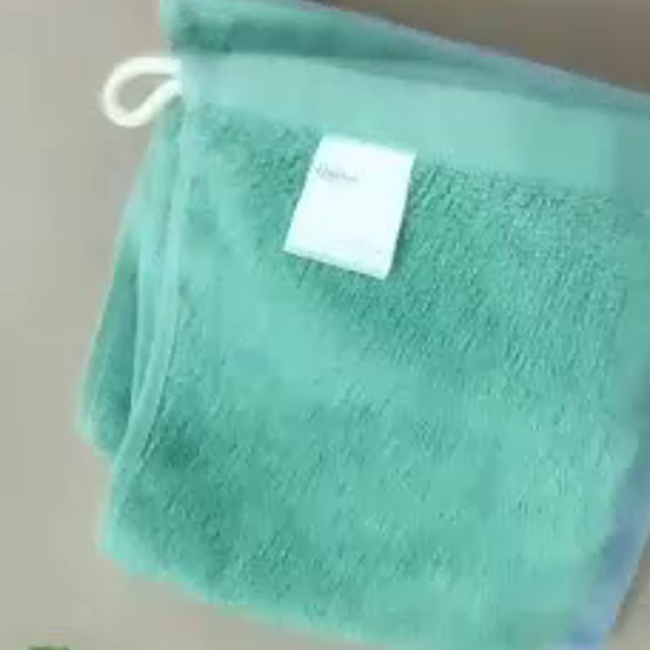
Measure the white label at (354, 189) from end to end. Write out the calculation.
True size ≈ 3.3 cm
Opposite edges: (335, 267), (366, 142)
Apparent size = √((366 - 335)² + (267 - 142)²) = 129 px
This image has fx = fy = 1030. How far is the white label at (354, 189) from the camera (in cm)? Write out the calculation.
Depth = focal length × true size / apparent size = 1030 × 3.3 / 129 = 26.3 cm
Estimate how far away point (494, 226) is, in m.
0.24
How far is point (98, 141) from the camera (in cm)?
37.4
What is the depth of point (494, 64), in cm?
26.3
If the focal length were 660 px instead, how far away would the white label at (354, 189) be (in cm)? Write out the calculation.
Depth = focal length × true size / apparent size = 660 × 3.3 / 129 = 16.9 cm
